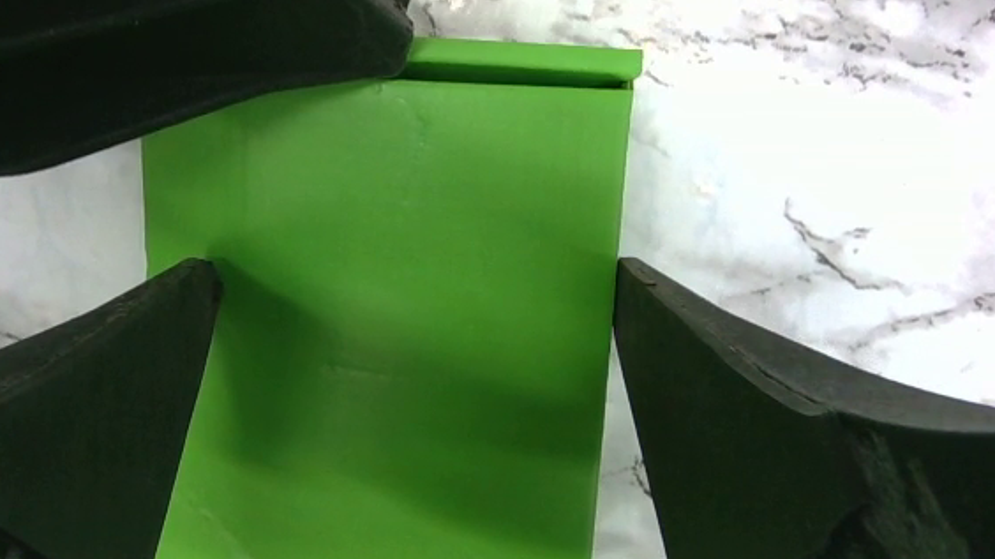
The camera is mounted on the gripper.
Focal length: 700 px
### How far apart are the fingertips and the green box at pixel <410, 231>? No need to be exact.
1 cm

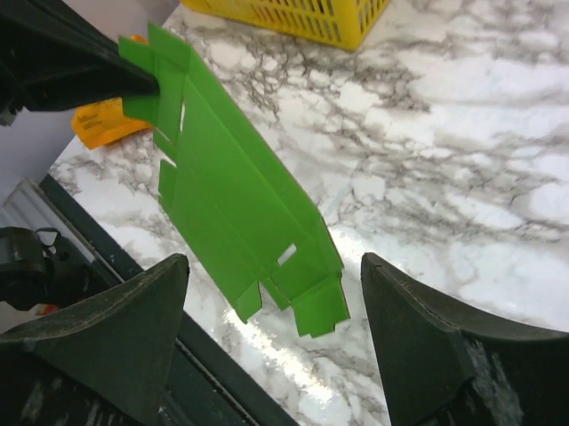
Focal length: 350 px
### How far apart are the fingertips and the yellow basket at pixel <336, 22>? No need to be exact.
40 cm

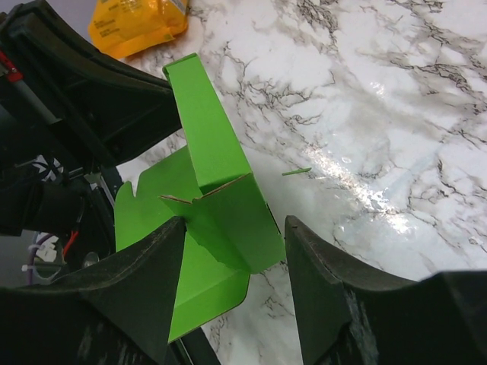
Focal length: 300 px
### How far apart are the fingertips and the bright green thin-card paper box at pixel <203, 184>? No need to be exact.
4 cm

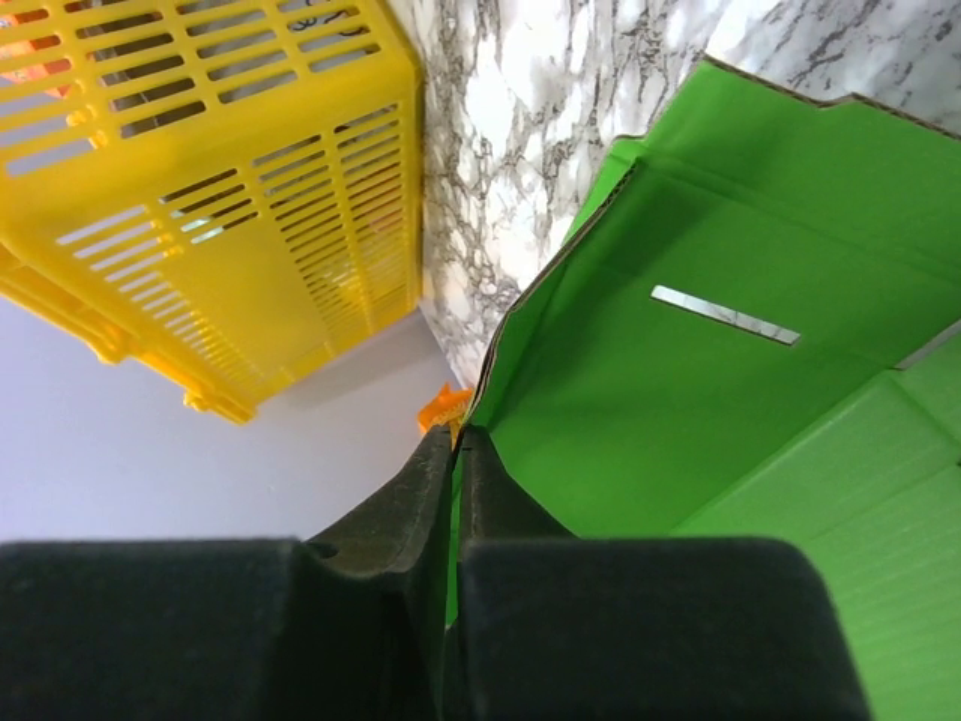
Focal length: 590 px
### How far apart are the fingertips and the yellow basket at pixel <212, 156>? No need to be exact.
23 cm

